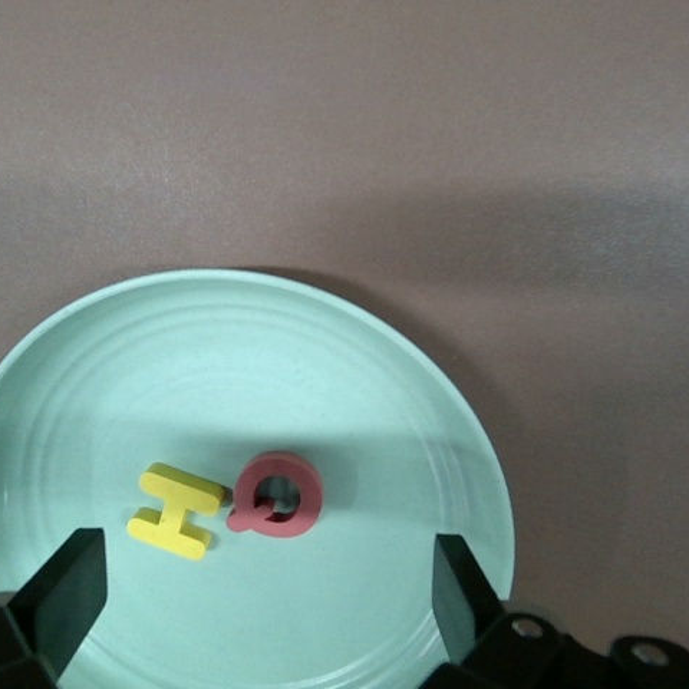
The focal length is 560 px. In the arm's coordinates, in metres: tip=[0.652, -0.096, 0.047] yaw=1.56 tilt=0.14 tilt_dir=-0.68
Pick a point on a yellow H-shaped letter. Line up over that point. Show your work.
Yellow H-shaped letter: at (165, 530)
Where the gripper would land: (289, 492)
Offset right in the image ≈ -0.047 m
Offset up in the image ≈ -0.014 m
Image right, in the arm's axes = (cos(yaw), sin(yaw)) = (cos(1.56), sin(1.56)) = (0.011, 1.000)
Image up, in the arm's axes = (-sin(yaw), cos(yaw)) = (-1.000, 0.011)
Move = offset right * image right + offset up * image up = -0.047 * (0.011, 1.000) + (-0.014) * (-1.000, 0.011) = (0.013, -0.047) m
Goal = tip + move = (0.652, -0.096) + (0.013, -0.047) = (0.665, -0.143) m
Distance to move = sqrt(0.013^2 + (-0.047)^2) = 0.049 m
Lined up to begin with (within 0.02 m)? 0.049 >= 0.02, so no
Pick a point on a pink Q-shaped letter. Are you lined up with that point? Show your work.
Pink Q-shaped letter: at (254, 513)
Where the gripper would land: (289, 492)
Offset right in the image ≈ -0.012 m
Offset up in the image ≈ -0.005 m
Image right, in the arm's axes = (cos(yaw), sin(yaw)) = (cos(1.56), sin(1.56)) = (0.011, 1.000)
Image up, in the arm's axes = (-sin(yaw), cos(yaw)) = (-1.000, 0.011)
Move = offset right * image right + offset up * image up = -0.012 * (0.011, 1.000) + (-0.005) * (-1.000, 0.011) = (0.005, -0.012) m
Goal = tip + move = (0.652, -0.096) + (0.005, -0.012) = (0.657, -0.108) m
Distance to move = sqrt(0.005^2 + (-0.012)^2) = 0.013 m
Lined up (within 0.02 m)? 0.013 < 0.02, so yes
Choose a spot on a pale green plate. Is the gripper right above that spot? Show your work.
Pale green plate: at (197, 372)
Where the gripper would land: (289, 492)
Offset right in the image ≈ -0.033 m
Offset up in the image ≈ 0.047 m
Image right, in the arm's axes = (cos(yaw), sin(yaw)) = (cos(1.56), sin(1.56)) = (0.011, 1.000)
Image up, in the arm's axes = (-sin(yaw), cos(yaw)) = (-1.000, 0.011)
Move = offset right * image right + offset up * image up = -0.033 * (0.011, 1.000) + 0.047 * (-1.000, 0.011) = (-0.047, -0.032) m
Goal = tip + move = (0.652, -0.096) + (-0.047, -0.032) = (0.605, -0.128) m
Distance to move = sqrt((-0.047)^2 + (-0.032)^2) = 0.057 m
Lined up (within 0.02 m)? 0.057 >= 0.02, so no
